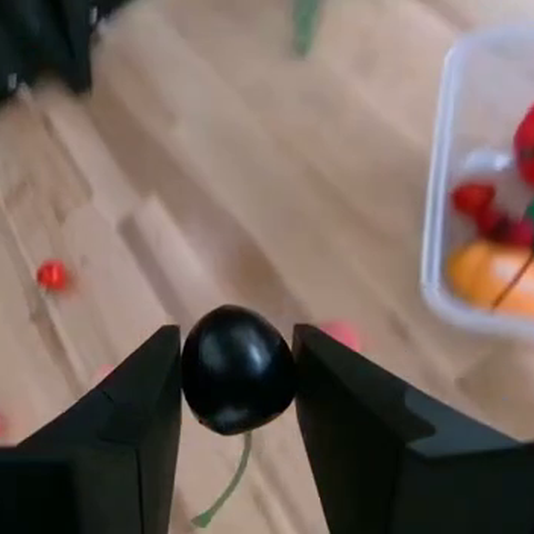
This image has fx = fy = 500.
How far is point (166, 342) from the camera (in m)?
0.096
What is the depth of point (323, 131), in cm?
39.3
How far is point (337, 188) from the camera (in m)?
0.373
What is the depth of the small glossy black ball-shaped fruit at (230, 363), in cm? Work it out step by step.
Physical size: about 2.4 cm
Edge pixels: (202, 318), (267, 422)
Size in pixels = sqrt((267 - 202)^2 + (422 - 318)^2) = 123 px
Depth = focal length * physical size / size in pixels = 500 * 2.4 / 123 = 9.8 cm
